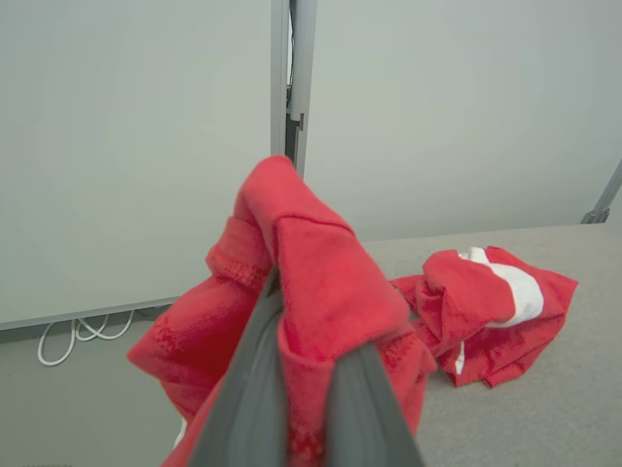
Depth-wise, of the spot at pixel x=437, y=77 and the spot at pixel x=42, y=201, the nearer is the spot at pixel x=42, y=201.
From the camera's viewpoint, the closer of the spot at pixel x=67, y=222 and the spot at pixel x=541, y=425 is the spot at pixel x=541, y=425.
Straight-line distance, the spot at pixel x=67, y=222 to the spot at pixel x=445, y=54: 0.809 metres.
